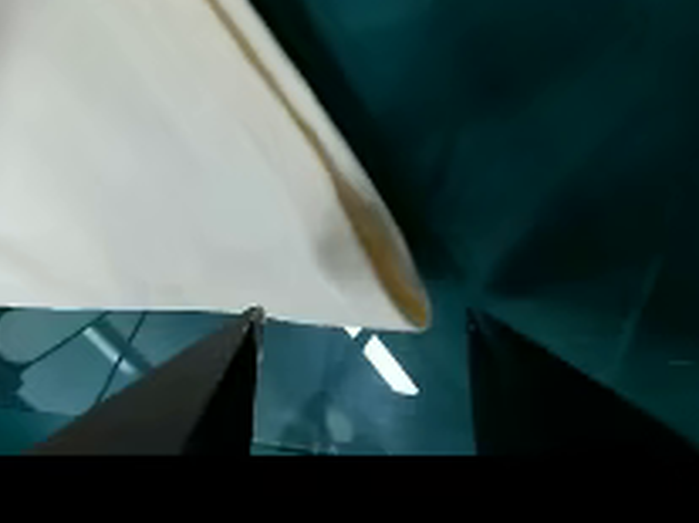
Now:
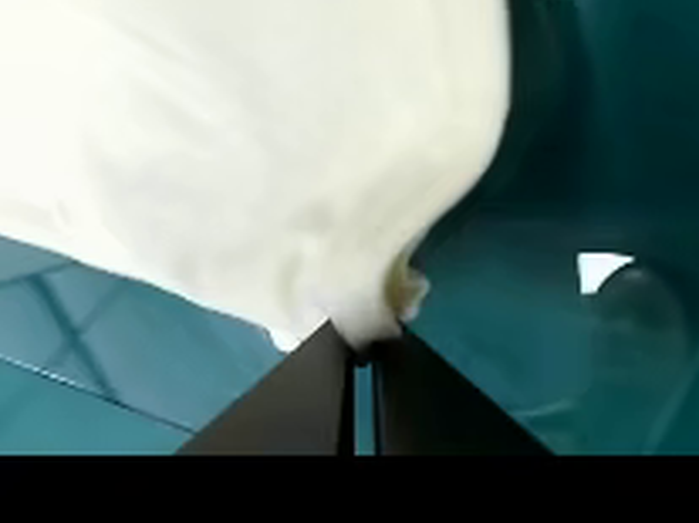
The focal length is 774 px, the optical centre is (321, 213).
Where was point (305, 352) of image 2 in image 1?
on the gripper
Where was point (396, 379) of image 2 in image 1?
on the gripper
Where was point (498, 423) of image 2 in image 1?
on the gripper
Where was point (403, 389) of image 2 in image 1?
on the gripper
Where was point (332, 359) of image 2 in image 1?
on the gripper
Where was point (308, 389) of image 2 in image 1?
on the gripper
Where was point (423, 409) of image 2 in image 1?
on the gripper
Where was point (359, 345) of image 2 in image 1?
on the gripper
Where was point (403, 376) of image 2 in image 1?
on the gripper
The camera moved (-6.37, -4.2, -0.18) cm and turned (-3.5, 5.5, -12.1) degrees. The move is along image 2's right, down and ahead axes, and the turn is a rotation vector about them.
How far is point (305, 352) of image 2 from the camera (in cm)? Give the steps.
Match in image 1: it moves with the camera, so can't triangulate
Depth by eye ≈ 13.9 cm
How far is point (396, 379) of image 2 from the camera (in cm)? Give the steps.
Match in image 1: it moves with the camera, so can't triangulate
Depth by eye ≈ 12.8 cm
